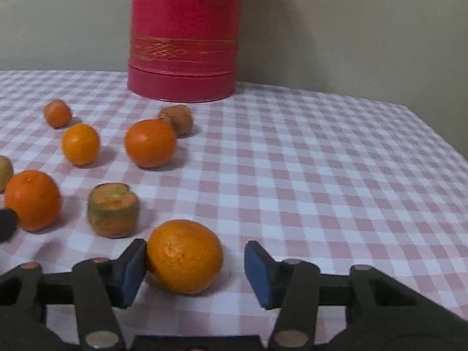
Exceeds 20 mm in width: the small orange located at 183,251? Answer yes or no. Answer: Yes
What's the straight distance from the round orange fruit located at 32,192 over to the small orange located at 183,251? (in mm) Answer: 99 mm
